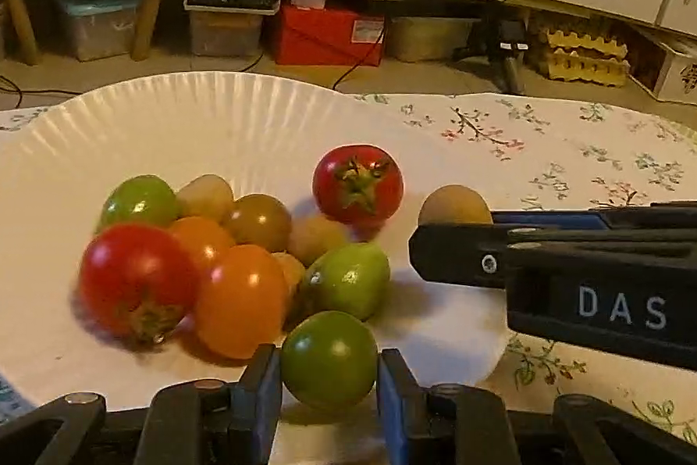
<question>Taking horizontal pixel position as a number rising toward the right, does the small round green tomato at (x=143, y=198) score higher than the big red tomato at (x=360, y=188)?</question>
<answer>no</answer>
<question>To swap the places of the big red tomato at (x=360, y=188) and the small round green tomato at (x=143, y=198), which way in the image must the small round green tomato at (x=143, y=198) move, left or right?</question>
<answer>right</answer>
